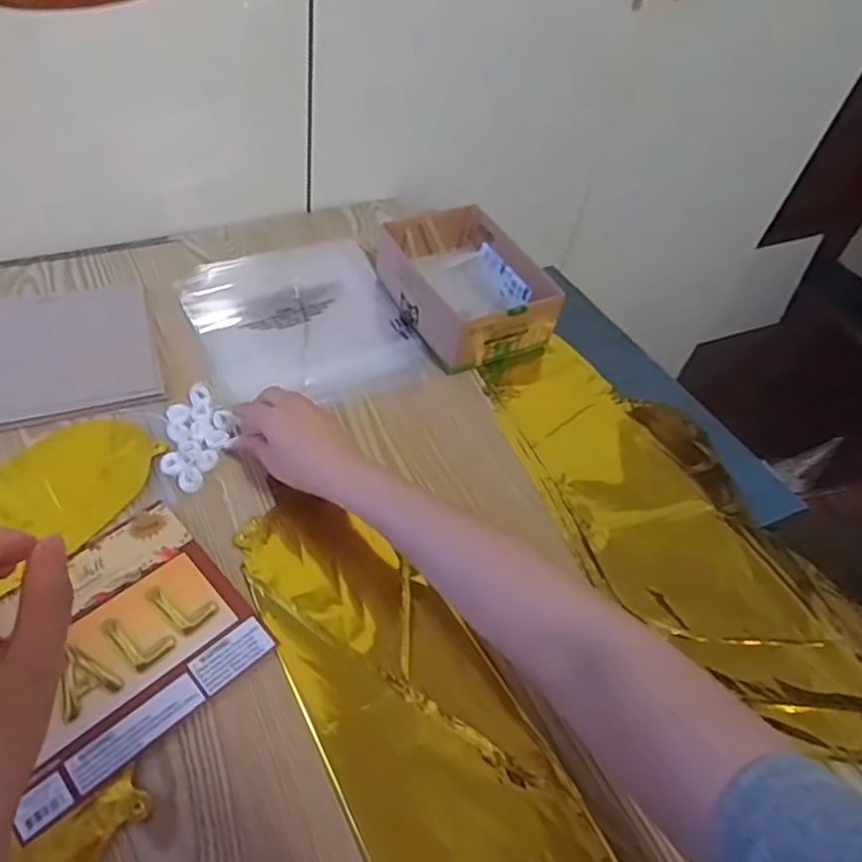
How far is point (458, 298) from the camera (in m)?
0.67
